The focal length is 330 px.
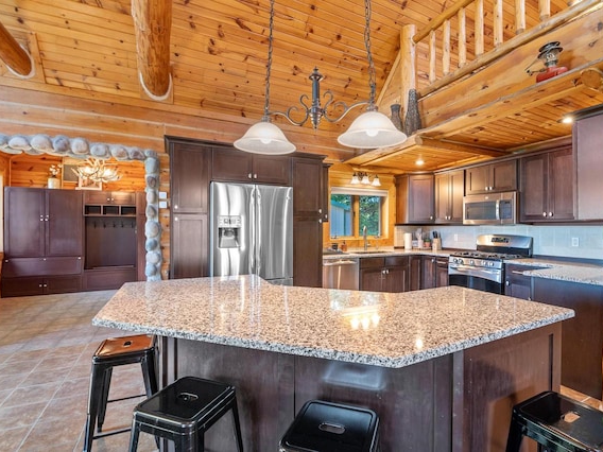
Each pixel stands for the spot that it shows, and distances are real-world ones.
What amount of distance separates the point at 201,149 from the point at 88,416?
2776 millimetres

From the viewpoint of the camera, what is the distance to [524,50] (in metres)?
2.64

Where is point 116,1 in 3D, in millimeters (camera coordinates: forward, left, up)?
(3378, 1875, 2277)

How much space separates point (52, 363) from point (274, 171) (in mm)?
3010

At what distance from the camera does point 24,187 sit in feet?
20.6

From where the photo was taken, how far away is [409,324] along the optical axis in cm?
134

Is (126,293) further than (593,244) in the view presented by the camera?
No

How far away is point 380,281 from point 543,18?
11.3 ft

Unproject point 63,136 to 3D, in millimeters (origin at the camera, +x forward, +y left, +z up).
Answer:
(3735, 2656, 1001)

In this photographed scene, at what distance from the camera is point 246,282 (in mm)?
2371

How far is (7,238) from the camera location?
604 cm

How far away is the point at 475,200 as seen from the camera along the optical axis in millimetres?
4561

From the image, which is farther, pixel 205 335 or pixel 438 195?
pixel 438 195

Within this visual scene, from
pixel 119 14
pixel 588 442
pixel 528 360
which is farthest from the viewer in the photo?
pixel 119 14

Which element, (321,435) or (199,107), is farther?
(199,107)

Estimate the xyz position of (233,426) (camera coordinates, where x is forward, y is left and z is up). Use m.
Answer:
(1.50, 0.31, -0.91)

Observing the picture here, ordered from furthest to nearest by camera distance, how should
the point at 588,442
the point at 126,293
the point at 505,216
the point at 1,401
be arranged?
the point at 505,216 → the point at 1,401 → the point at 126,293 → the point at 588,442

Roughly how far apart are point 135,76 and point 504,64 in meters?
3.94

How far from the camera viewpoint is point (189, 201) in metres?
3.74

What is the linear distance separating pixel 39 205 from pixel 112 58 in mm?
3979

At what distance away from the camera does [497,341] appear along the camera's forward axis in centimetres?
131

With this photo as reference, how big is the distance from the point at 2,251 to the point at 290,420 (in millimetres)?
6966

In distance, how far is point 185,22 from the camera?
3584mm
